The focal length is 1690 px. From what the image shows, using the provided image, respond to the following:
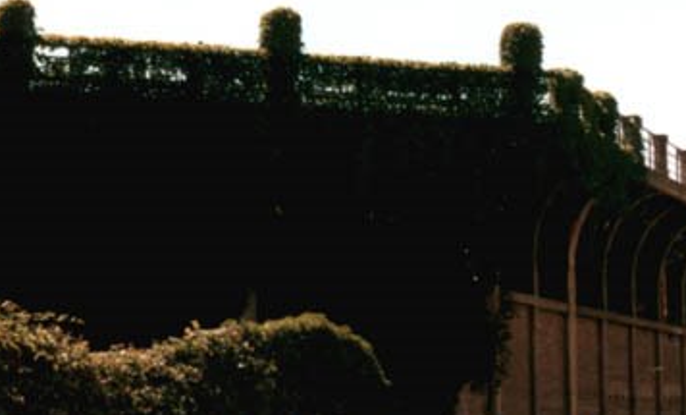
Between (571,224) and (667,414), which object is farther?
(667,414)

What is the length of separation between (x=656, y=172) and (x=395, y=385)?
13.2 meters

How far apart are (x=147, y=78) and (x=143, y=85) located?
0.20m

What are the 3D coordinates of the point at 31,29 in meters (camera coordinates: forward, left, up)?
(36.15, 6.65, 3.79)

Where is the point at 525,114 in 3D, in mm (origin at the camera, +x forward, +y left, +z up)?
(40530, -4320, 2192)

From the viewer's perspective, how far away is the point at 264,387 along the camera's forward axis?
94.6 ft

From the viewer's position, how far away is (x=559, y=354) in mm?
45009

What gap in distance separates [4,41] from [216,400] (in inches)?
460

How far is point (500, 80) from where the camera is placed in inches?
1601

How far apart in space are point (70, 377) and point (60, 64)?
1388 cm

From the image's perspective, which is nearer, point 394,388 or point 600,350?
point 394,388

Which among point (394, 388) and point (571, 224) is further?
point (571, 224)

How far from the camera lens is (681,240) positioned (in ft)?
181

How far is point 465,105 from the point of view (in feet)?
131

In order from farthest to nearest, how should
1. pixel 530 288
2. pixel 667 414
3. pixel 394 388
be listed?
pixel 667 414, pixel 530 288, pixel 394 388

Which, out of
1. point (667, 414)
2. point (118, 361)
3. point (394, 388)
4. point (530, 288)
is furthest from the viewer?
point (667, 414)

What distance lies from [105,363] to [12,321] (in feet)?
6.49

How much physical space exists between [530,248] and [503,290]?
243cm

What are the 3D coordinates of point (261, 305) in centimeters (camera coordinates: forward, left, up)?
(3628, 176, -211)

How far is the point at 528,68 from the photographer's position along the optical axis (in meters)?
41.1

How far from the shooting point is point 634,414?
168 feet

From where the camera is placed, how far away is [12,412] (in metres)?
22.4

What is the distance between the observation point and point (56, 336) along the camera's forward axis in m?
23.9
